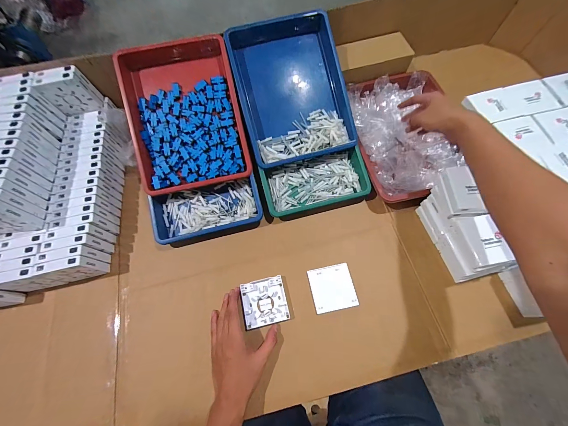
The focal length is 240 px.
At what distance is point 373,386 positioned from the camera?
450mm

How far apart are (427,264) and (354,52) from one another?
21.51 inches

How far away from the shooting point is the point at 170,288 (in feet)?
1.71

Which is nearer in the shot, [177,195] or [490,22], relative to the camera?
[177,195]

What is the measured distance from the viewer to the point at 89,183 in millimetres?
522

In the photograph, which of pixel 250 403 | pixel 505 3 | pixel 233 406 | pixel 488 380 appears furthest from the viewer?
pixel 488 380

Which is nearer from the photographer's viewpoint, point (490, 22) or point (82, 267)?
point (82, 267)

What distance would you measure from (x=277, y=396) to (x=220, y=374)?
0.11 meters

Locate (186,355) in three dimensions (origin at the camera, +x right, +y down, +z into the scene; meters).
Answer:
(-0.194, 0.284, 0.483)

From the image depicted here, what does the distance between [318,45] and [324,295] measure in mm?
572

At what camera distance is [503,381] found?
101.4 centimetres

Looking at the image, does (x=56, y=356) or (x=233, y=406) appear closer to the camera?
(x=233, y=406)

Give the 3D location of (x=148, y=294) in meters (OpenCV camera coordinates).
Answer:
(-0.289, 0.174, 0.516)

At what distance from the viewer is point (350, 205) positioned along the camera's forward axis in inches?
22.40

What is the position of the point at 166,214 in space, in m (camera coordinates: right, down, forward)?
(-0.272, 0.004, 0.560)

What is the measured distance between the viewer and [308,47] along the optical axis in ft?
1.89

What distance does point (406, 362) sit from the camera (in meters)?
0.45

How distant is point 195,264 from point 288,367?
27.8cm

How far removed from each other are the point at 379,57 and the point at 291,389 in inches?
29.97

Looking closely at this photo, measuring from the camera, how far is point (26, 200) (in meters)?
0.46

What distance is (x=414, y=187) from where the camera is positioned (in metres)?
0.55

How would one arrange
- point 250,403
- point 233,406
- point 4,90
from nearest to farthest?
point 233,406, point 250,403, point 4,90

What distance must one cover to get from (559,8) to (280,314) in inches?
39.64
